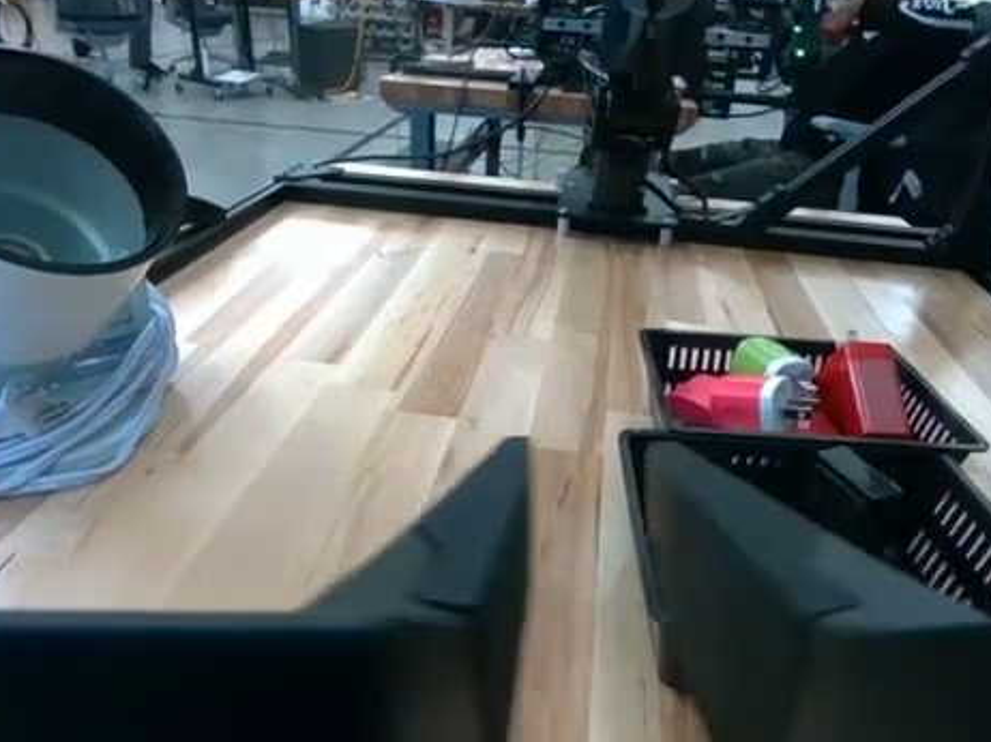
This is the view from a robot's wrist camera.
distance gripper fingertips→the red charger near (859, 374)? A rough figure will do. 0.32 m
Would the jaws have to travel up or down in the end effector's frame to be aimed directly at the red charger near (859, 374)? down
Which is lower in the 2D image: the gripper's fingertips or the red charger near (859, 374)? the gripper's fingertips
